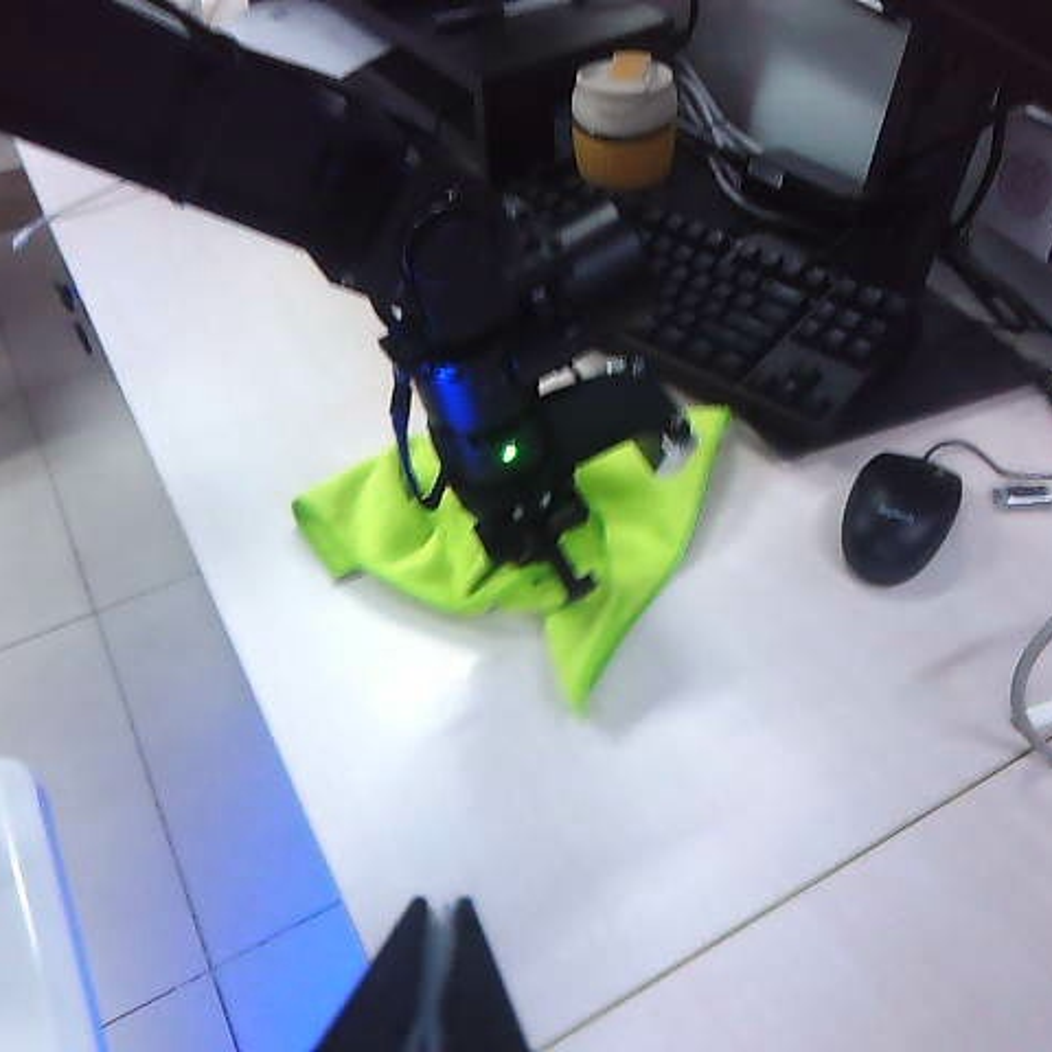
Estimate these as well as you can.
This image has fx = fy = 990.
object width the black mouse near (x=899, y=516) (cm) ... 6
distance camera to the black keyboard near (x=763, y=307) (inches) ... 28
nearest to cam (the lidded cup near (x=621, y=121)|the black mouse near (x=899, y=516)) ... black mouse
